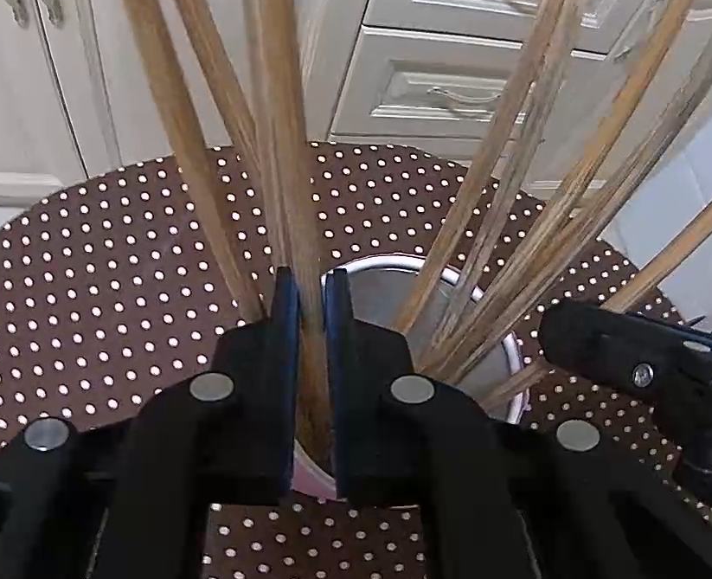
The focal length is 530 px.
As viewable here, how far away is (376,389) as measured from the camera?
0.286ft

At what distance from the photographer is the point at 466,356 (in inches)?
6.56

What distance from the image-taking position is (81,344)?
0.781ft

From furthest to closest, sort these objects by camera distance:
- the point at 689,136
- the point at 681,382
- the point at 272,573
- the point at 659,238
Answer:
the point at 659,238 > the point at 689,136 > the point at 272,573 > the point at 681,382

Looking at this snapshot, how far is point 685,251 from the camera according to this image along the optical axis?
12.8 centimetres

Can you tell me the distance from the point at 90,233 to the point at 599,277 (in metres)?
0.306

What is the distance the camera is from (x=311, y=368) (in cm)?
11.8

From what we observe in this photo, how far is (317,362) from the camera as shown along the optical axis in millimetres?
118

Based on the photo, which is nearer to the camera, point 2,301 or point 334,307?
point 334,307

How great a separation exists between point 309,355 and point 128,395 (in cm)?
15.7

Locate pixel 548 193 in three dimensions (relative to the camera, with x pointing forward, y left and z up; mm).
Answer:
(1115, -429, 195)

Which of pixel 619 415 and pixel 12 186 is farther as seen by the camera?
pixel 12 186

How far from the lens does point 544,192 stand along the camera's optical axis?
1.113 meters

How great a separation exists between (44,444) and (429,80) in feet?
2.412

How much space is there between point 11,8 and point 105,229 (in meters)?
0.449

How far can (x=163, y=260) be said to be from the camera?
26.5cm

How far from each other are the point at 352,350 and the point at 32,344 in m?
0.209

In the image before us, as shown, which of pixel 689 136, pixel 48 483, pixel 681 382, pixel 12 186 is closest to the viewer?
pixel 48 483

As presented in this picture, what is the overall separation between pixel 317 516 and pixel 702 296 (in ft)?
3.596

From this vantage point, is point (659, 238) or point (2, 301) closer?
point (2, 301)

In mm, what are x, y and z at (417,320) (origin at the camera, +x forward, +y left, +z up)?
(187, -21, -11)

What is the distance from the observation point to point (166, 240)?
26.8cm

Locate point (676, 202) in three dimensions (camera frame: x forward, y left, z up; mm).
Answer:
(1060, -741, 154)
